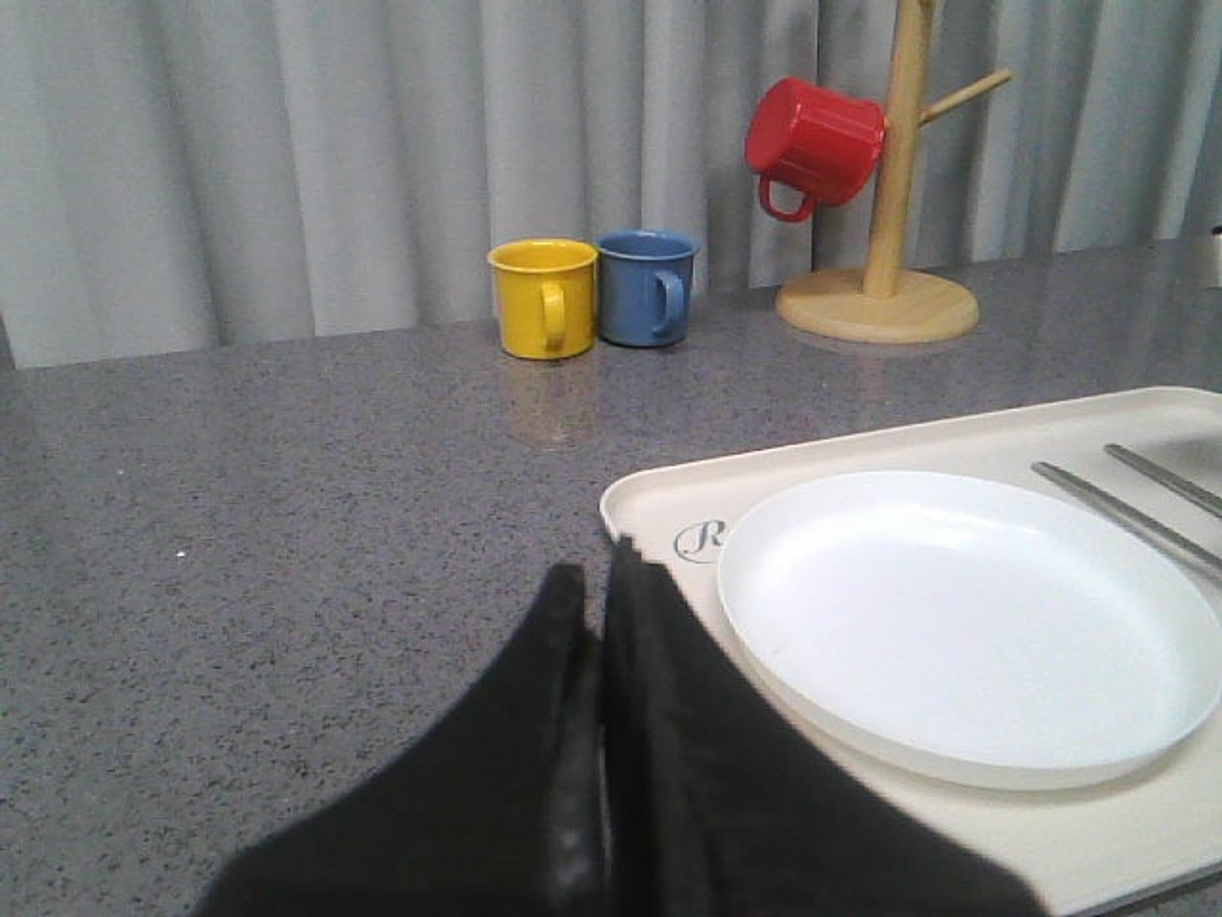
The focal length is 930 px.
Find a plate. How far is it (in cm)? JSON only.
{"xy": [982, 635], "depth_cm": 36.7}
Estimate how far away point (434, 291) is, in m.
0.72
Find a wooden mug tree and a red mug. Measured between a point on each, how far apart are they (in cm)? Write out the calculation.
Wooden mug tree: at (884, 304), depth ≈ 70.6 cm
Red mug: at (812, 138), depth ≈ 61.8 cm
Gap in the image plane ≈ 12.3 cm
Depth gap = 70.6 − 61.8 = 8.8 cm
Straight-line distance = √(gap in the image plane² + depth gap²) = √(12.3² + 8.8²) = 15.1 cm
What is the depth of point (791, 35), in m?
0.71
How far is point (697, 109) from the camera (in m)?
0.70
